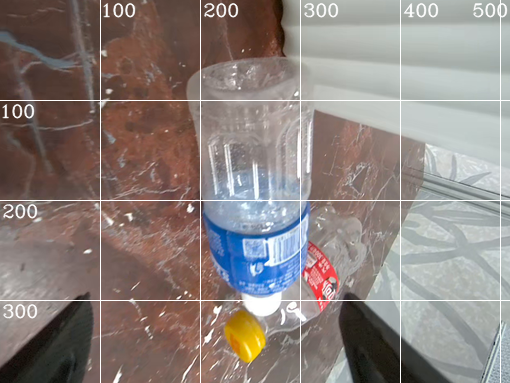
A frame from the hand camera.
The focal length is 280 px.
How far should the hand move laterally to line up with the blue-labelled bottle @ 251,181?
Right 0.019 m
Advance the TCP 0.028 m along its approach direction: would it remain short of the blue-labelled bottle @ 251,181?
Yep
